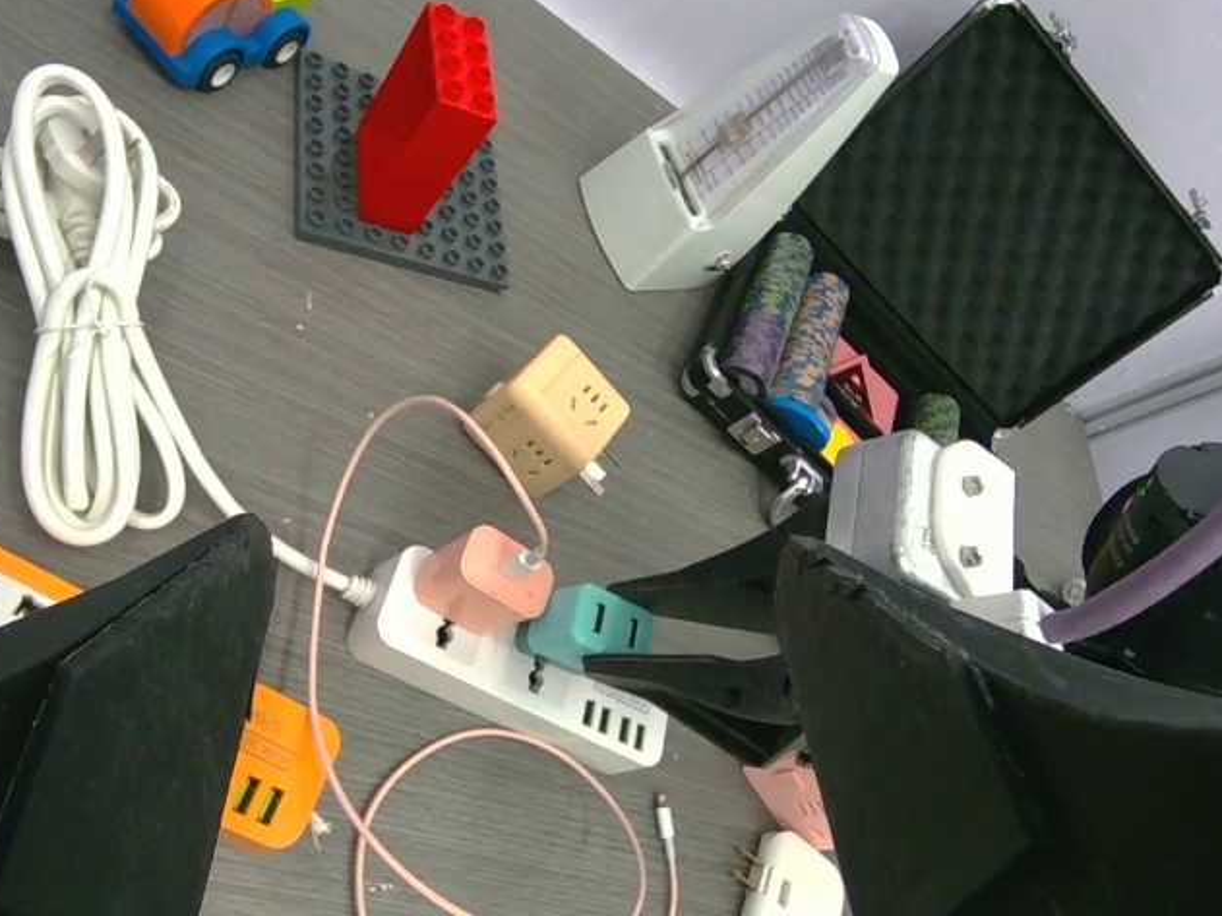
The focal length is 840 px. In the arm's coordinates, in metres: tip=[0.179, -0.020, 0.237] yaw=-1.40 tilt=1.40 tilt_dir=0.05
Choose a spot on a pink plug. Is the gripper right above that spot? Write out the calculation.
Pink plug: at (485, 581)
Going straight down, the gripper lands at: (196, 741)
Offset right in the picture: about 0.083 m
Offset up in the picture: about 0.060 m
Picture right, in the arm's axes = (cos(yaw), sin(yaw)) = (cos(-1.40), sin(-1.40)) = (0.170, -0.985)
Picture up, in the arm's axes = (-sin(yaw), cos(yaw)) = (0.985, 0.170)
Move = offset right * picture right + offset up * picture up = 0.083 * (0.170, -0.985) + 0.060 * (0.985, 0.170) = (0.073, -0.072) m
Target = tip + move = (0.179, -0.020) + (0.073, -0.072) = (0.252, -0.092) m
Distance to move = sqrt(0.073^2 + (-0.072)^2) = 0.103 m
Lined up (within 0.02 m)? 0.103 >= 0.02, so no
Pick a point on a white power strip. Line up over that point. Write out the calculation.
White power strip: at (467, 669)
Going straight down, the gripper lands at: (196, 741)
Offset right in the picture: about 0.100 m
Offset up in the picture: about 0.035 m
Picture right, in the arm's axes = (cos(yaw), sin(yaw)) = (cos(-1.40), sin(-1.40)) = (0.170, -0.985)
Picture up, in the arm's axes = (-sin(yaw), cos(yaw)) = (0.985, 0.170)
Move = offset right * picture right + offset up * picture up = 0.100 * (0.170, -0.985) + 0.035 * (0.985, 0.170) = (0.051, -0.093) m
Target = tip + move = (0.179, -0.020) + (0.051, -0.093) = (0.230, -0.113) m
Distance to move = sqrt(0.051^2 + (-0.093)^2) = 0.106 m
Lined up before moving (within 0.02 m)? 0.106 >= 0.02, so no
